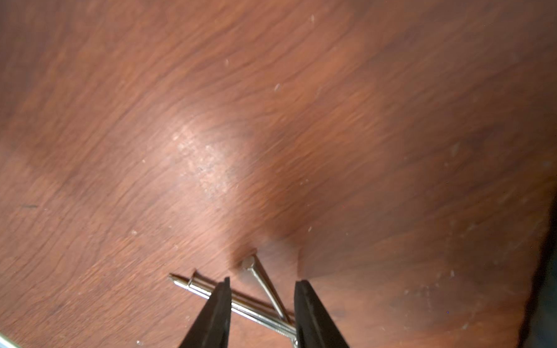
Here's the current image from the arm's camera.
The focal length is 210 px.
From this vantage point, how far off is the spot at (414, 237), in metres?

about 0.099 metres

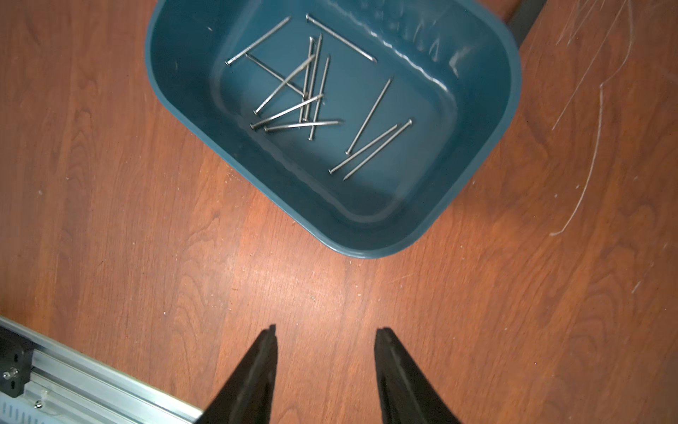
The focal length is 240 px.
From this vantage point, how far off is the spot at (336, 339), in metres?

about 0.229 metres

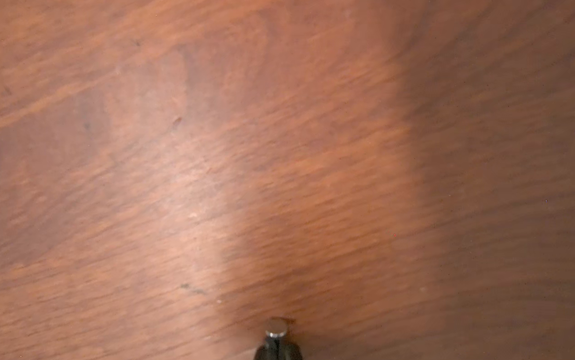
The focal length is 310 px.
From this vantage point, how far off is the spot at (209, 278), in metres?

about 0.089 metres

